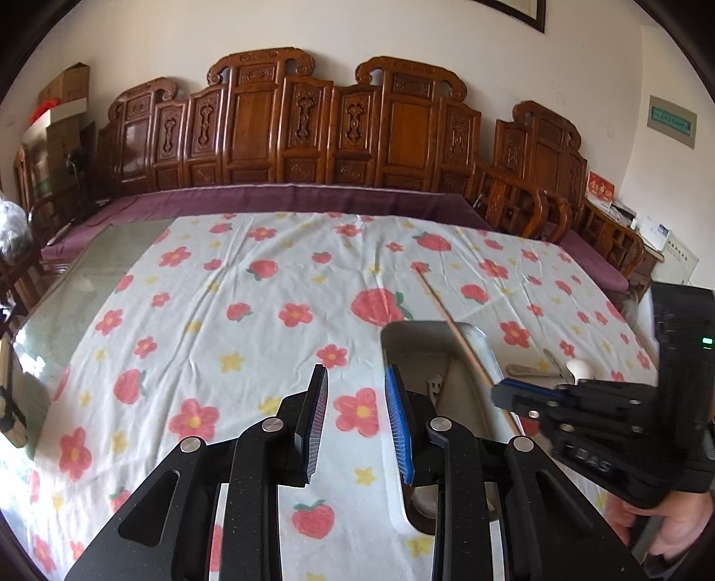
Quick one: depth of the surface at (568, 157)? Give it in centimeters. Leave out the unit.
105.4
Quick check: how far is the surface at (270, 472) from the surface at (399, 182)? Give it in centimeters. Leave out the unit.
126.1
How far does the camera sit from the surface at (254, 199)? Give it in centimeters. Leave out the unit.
92.6
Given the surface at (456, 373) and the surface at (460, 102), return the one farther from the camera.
surface at (460, 102)
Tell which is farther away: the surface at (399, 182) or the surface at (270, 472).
surface at (399, 182)
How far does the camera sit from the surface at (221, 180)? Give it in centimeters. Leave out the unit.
108.3
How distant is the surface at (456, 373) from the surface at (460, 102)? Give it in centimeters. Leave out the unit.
127.1
